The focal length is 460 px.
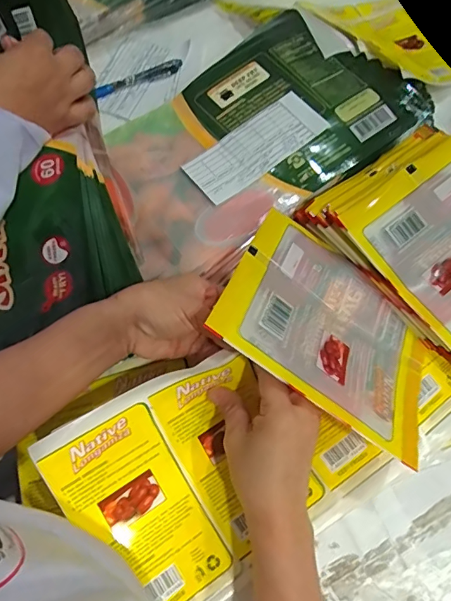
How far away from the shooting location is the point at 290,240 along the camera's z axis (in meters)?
0.410

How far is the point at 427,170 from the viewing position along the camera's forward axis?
17.41 inches

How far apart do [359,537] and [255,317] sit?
0.187m

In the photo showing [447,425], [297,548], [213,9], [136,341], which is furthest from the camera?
[213,9]

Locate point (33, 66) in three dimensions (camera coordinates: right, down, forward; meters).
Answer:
(-0.157, -0.190, 0.377)

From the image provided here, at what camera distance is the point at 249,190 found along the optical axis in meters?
0.435

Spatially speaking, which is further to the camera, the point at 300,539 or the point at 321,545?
the point at 321,545

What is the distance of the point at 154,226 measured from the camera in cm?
41.7

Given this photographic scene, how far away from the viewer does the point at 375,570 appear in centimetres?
33.9

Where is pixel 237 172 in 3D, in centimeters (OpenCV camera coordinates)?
(1.1, -12.2, 44.2)

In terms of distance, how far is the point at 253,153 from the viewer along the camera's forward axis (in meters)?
0.450

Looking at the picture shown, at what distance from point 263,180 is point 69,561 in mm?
343

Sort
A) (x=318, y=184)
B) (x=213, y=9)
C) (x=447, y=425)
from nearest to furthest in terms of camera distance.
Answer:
(x=447, y=425), (x=318, y=184), (x=213, y=9)

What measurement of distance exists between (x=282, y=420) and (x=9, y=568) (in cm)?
17.2

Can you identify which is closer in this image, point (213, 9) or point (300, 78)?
point (300, 78)

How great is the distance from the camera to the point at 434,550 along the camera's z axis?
34.6 centimetres

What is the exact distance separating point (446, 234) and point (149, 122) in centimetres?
30.7

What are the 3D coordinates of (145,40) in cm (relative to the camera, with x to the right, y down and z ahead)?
(-9.6, -31.1, 55.8)

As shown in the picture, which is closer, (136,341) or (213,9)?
(136,341)

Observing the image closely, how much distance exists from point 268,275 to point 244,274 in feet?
0.083

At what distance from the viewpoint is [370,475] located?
360 mm

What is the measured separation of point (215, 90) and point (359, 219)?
7.96 inches

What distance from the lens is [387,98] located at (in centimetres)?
47.5
